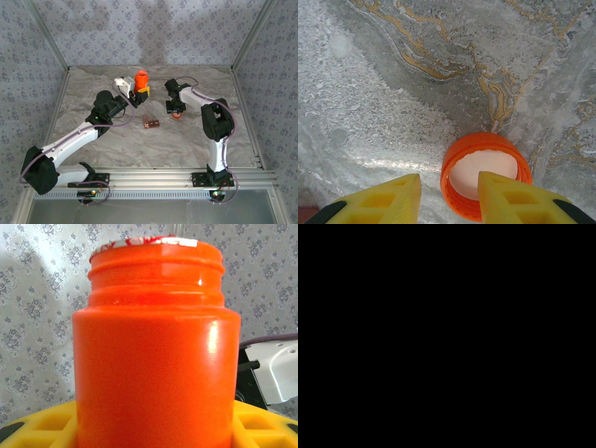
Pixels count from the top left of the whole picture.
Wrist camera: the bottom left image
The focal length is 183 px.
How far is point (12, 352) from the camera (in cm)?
44.4
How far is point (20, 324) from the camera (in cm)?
44.1
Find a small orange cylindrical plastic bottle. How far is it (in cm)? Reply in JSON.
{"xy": [153, 354], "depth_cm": 4.6}
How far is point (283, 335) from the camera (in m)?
0.232
